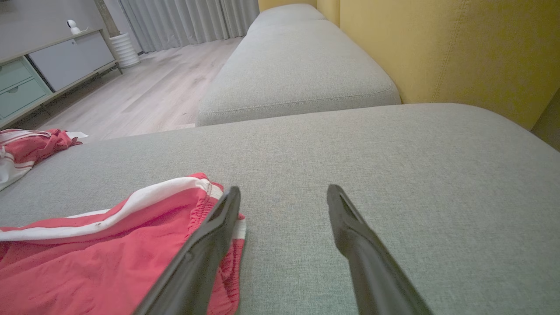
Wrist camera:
(1) Of the surface at 269,155 and the yellow backrest at pixel 437,43, which sits deeper in the scene?
Solution: The yellow backrest at pixel 437,43.
(2) What's the distance between the garment at pixel 110,245 and the yellow backrest at pixel 437,43?
Solution: 0.622 meters.
(3) Is the distance from the camera to the surface at 462,206 smaller than the distance from the camera to the surface at 177,159?
Solution: Yes.
(4) I need to know if the garment at pixel 110,245 is closer than 0.1 meters to the camera.
Solution: No.
(5) camera to the surface at 382,141 distance pls
Solution: 0.297 meters.
(6) Is the surface at 120,98 nearer the camera than the surface at 271,77, or is it the reverse?
Solution: The surface at 271,77.
(7) What distance is the surface at 167,23 from the camera at?
Solution: 3.117 meters.
